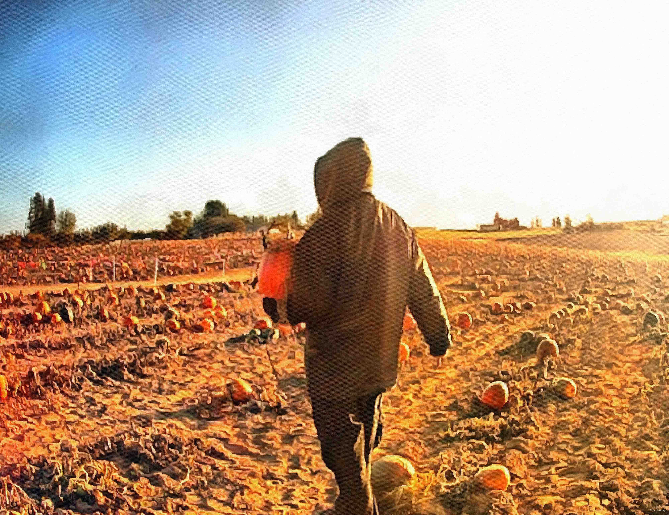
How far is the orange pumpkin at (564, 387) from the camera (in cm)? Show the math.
Opposite edges: (553, 387), (576, 387)
Physical span ≈ 15.3 cm
Span in pixels = 576 - 553 = 23 px
Focal length ≈ 580 px
Distance from the camera = focal length * physical span / span in pixels = 580 * 15.3 / 23 = 385.8 cm
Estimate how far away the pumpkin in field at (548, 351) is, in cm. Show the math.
Opposite edges: (541, 340), (541, 362)
Physical span ≈ 15.0 cm
Span in pixels = 362 - 340 = 22 px
Distance from the camera = focal length * physical span / span in pixels = 580 * 15.0 / 22 = 395.5 cm
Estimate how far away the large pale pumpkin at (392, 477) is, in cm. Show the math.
Opposite edges: (370, 474), (414, 474)
Physical span ≈ 20.8 cm
Span in pixels = 414 - 370 = 44 px
Distance from the camera = focal length * physical span / span in pixels = 580 * 20.8 / 44 = 274.2 cm
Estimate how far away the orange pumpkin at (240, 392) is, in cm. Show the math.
Opposite edges: (236, 378), (236, 404)
Physical span ≈ 16.0 cm
Span in pixels = 404 - 378 = 26 px
Distance from the camera = focal length * physical span / span in pixels = 580 * 16.0 / 26 = 356.9 cm
